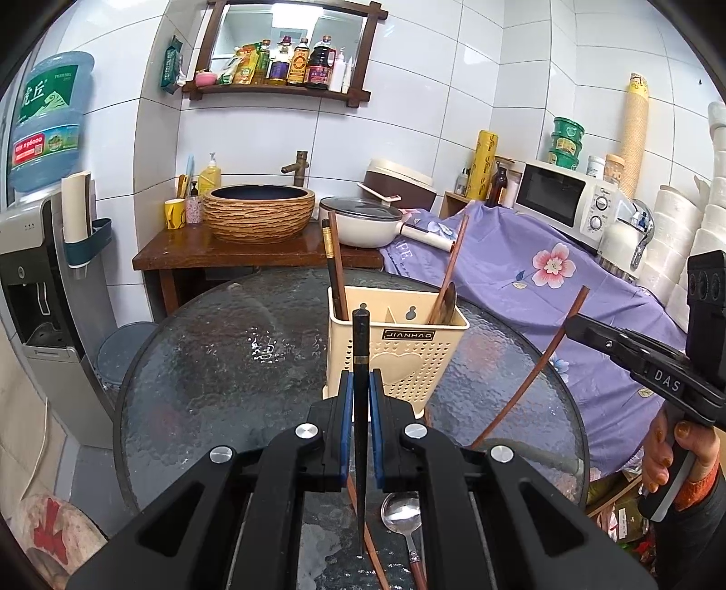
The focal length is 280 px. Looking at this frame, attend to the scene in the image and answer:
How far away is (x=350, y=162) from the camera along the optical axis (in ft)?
3.641

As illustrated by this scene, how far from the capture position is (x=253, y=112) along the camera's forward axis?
2.835ft

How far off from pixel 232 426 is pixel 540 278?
0.924 metres

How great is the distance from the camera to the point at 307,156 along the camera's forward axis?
3.413ft

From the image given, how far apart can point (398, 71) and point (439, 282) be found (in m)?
0.984

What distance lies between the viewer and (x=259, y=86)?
0.741 metres

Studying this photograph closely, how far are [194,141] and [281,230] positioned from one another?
2.070ft

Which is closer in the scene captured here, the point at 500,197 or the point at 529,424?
the point at 529,424

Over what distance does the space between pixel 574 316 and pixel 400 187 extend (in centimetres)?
94.1

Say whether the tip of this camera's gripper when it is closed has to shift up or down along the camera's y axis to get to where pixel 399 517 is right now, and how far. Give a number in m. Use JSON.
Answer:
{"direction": "down", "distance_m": 0.170}

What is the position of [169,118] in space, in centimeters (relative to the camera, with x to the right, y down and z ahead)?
(-71.2, -69.0, 65.9)

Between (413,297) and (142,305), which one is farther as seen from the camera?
(142,305)

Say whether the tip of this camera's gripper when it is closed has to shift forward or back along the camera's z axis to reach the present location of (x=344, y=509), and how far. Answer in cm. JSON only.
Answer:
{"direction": "forward", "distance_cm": 9.8}

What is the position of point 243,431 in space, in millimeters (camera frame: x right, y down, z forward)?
(-142, 151, 288)

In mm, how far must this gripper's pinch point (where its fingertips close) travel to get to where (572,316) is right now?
160

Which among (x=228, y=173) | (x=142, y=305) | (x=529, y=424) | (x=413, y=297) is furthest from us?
(x=228, y=173)

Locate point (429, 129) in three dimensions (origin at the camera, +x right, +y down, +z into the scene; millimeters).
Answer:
(321, -844, 1112)

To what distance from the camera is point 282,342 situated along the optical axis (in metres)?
0.447

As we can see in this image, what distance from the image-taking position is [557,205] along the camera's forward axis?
31.70 inches

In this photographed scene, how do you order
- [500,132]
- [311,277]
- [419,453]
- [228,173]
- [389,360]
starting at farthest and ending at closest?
[500,132] → [228,173] → [311,277] → [389,360] → [419,453]

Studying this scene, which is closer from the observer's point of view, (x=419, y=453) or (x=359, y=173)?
(x=419, y=453)

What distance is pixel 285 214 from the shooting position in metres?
0.758

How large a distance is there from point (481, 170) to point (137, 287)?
147.7 centimetres

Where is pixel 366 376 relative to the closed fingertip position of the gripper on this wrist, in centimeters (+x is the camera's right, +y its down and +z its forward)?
(0.2, -0.5, -1.3)

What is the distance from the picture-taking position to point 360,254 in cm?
85.7

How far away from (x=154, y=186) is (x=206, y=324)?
674 millimetres

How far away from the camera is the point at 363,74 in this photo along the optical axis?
2.843ft
